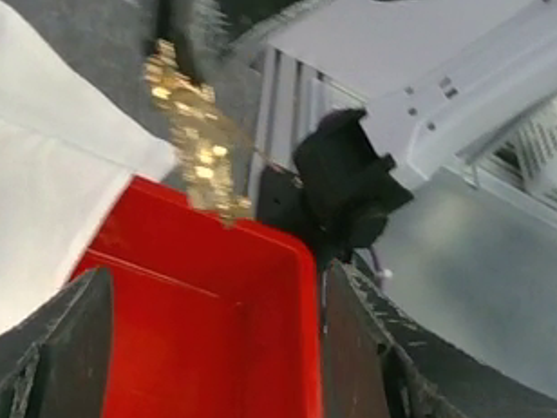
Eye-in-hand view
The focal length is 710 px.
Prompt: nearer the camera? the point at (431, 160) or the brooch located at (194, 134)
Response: the brooch located at (194, 134)

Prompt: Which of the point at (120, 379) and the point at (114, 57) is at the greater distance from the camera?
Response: the point at (114, 57)

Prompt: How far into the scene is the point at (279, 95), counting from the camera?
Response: approx. 79.2 centimeters

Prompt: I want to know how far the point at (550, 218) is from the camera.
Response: approx. 95.9 centimeters

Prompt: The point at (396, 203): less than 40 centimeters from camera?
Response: no

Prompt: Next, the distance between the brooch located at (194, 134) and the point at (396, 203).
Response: approx. 41.6 centimeters

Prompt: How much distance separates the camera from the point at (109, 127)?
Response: approx. 60.6 centimeters

